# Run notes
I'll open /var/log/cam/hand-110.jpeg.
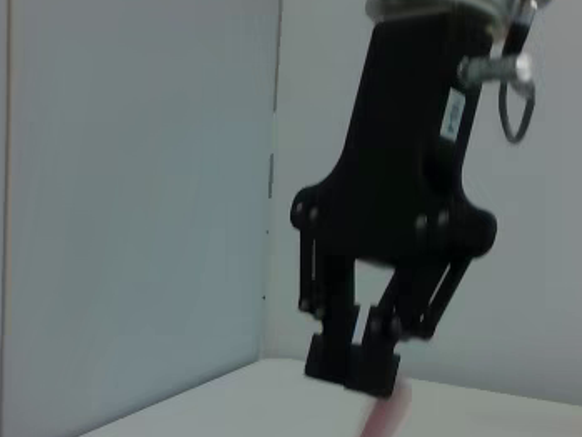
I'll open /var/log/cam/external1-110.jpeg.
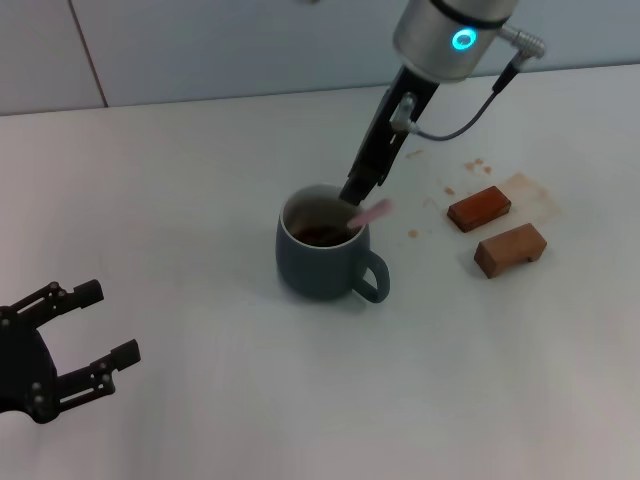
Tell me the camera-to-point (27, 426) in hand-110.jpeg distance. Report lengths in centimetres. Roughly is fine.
Point (27, 426) in hand-110.jpeg sits about 66 cm away.
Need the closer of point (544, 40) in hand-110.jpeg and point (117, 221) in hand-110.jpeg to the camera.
Looks like point (117, 221) in hand-110.jpeg.
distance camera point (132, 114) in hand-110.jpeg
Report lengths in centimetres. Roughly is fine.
Point (132, 114) in hand-110.jpeg sits about 75 cm away.
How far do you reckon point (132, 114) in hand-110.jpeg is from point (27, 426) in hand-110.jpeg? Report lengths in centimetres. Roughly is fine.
About 24 cm.
